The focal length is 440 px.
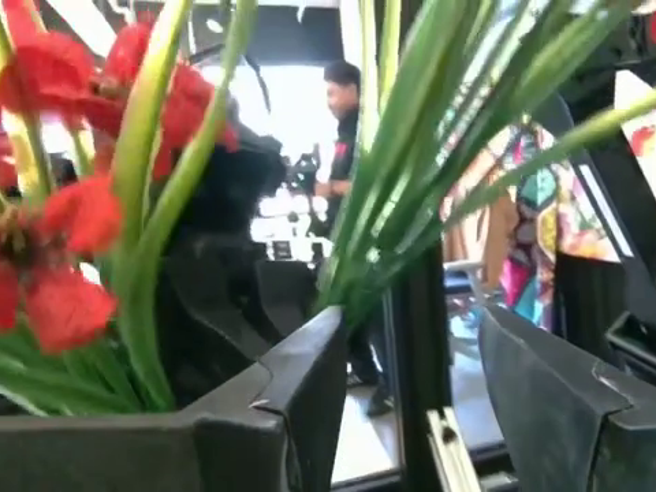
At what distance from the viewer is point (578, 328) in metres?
2.215

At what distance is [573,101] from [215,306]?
314mm

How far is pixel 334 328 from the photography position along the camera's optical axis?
0.289 ft

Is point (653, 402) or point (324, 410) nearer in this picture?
point (653, 402)

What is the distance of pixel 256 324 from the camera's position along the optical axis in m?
0.174

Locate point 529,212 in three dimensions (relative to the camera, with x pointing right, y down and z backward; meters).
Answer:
(1.130, -0.187, -2.374)

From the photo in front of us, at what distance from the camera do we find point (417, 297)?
29.4 cm

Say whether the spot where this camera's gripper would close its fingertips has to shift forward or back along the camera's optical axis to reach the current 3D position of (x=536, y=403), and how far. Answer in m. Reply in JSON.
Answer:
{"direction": "back", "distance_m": 0.036}

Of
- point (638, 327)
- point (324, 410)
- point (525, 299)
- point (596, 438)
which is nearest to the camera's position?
point (596, 438)

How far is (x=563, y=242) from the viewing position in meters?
2.200

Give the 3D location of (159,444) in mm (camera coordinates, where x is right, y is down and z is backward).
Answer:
(-13, 16, -36)

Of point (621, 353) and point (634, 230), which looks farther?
point (621, 353)

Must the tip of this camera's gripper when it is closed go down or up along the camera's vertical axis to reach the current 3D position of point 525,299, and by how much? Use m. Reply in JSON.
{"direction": "down", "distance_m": 0.303}

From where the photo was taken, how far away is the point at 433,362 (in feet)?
0.984

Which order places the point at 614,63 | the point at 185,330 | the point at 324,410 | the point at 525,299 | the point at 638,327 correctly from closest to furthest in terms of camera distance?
the point at 324,410 < the point at 185,330 < the point at 614,63 < the point at 638,327 < the point at 525,299

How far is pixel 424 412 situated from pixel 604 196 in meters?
0.238

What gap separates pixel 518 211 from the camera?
245.0cm

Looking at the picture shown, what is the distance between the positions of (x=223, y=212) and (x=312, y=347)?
136 millimetres

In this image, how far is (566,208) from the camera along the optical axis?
7.049 feet

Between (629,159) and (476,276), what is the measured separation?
209.1 cm

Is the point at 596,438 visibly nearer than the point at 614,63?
Yes

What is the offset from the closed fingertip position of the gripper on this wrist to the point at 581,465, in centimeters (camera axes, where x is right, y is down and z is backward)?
(1.5, 1.1, 4.9)

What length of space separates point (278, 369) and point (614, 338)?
1.482 ft

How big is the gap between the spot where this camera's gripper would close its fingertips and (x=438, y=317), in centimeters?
20.1

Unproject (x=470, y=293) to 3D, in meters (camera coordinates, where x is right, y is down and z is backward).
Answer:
(0.785, 0.259, -2.356)

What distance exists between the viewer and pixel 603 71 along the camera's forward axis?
0.328 metres

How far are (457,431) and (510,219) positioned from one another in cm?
235.2
